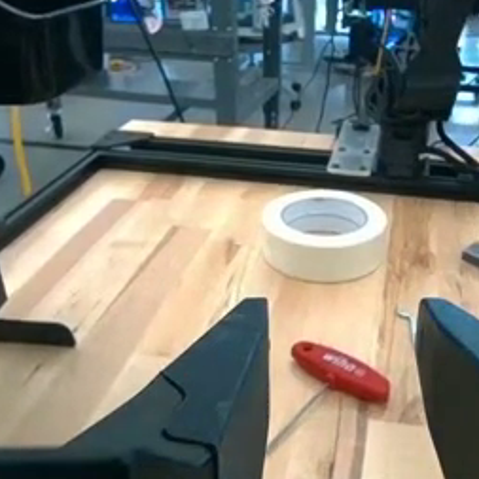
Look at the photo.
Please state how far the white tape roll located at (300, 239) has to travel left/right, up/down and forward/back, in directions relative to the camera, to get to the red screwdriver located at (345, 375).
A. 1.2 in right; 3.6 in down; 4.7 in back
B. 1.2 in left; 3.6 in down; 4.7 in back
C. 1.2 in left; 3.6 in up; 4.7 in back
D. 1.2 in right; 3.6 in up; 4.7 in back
A
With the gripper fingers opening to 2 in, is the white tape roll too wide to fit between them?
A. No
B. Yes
B
